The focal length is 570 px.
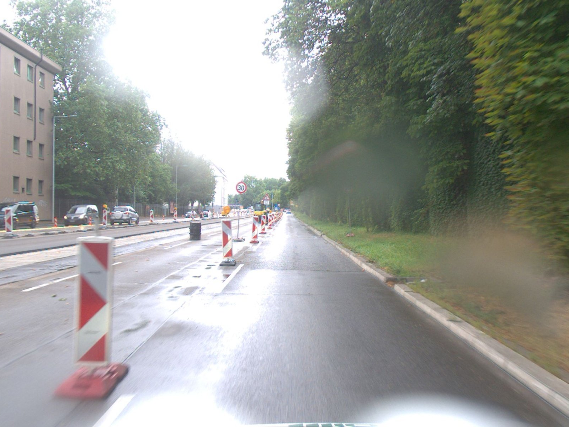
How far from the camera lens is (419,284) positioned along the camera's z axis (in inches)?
421

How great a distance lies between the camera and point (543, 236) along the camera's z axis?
7.53m

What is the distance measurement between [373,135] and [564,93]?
3390 centimetres

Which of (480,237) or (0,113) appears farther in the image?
(0,113)

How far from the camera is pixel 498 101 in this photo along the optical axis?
774cm

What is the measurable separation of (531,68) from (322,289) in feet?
18.9

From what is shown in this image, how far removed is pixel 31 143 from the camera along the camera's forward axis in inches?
2365

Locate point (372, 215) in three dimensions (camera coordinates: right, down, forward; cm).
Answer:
(518, 10, 3377)

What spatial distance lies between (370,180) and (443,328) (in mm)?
25918

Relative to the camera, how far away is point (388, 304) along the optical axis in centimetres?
965

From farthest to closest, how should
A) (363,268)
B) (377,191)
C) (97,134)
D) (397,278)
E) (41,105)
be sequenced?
1. (97,134)
2. (41,105)
3. (377,191)
4. (363,268)
5. (397,278)

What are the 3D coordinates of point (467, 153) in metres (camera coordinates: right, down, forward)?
(7.36, -2.31, 22.89)

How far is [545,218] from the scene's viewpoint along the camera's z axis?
7.39m

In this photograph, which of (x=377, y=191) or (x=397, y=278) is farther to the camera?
(x=377, y=191)

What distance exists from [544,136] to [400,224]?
68.0ft

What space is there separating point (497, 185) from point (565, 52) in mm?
12545

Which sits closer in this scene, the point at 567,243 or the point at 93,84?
the point at 567,243

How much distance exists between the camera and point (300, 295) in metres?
10.4

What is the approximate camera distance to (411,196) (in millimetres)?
28115

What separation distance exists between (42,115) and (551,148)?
63.2 m

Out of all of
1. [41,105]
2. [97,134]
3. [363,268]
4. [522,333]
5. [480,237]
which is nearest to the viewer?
[522,333]

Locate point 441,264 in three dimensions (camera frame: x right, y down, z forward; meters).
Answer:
(3.97, 1.24, 14.44)

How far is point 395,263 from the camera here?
13693 millimetres
